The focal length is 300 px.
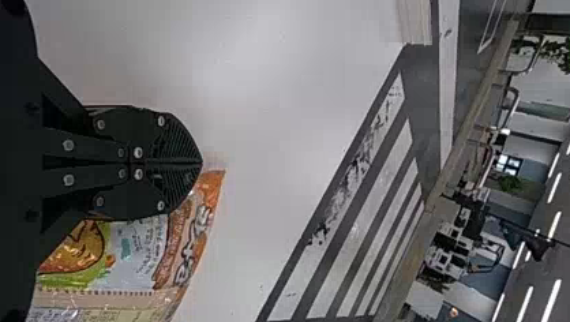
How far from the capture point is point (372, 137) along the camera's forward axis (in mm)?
2533

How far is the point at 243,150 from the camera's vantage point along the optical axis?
291 mm

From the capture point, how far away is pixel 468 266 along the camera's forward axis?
877.8cm

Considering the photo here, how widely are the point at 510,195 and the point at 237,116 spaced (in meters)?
15.09

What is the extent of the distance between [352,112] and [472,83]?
612.4 cm

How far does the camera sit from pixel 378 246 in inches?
154.57

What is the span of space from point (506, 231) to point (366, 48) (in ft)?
20.50

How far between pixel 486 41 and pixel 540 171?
31.901 feet

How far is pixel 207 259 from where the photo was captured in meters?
0.30

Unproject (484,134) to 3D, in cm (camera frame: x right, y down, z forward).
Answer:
(445.0, -59.3, 647.9)

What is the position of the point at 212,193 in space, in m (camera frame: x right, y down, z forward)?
(-0.068, 0.030, 0.277)

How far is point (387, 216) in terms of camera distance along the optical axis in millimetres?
3787

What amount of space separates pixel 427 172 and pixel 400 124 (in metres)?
2.29

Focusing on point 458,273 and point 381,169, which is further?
point 458,273

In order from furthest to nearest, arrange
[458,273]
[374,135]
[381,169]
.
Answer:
[458,273] → [381,169] → [374,135]

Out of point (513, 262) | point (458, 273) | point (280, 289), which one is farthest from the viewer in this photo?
point (513, 262)

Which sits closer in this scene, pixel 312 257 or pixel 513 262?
pixel 312 257

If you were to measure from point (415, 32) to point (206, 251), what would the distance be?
45.2cm

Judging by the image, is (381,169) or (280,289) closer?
(280,289)

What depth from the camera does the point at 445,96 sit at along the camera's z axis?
405.1 centimetres

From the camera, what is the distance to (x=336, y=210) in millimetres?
2444

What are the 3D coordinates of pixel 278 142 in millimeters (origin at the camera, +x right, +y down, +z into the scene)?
(-7, -20, 329)

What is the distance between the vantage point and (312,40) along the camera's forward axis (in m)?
0.32
